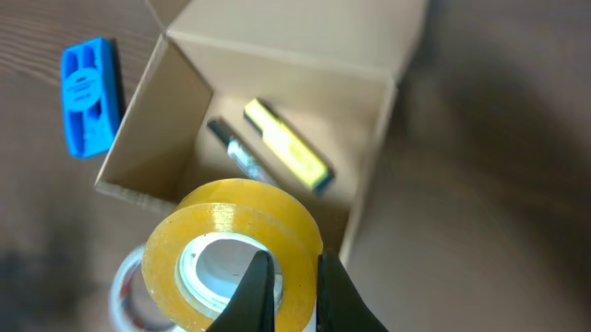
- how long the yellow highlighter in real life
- 11.7 cm
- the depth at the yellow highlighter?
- 29.1 cm
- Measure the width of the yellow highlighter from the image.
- 2.6 cm
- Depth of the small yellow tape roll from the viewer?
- 9.1 cm
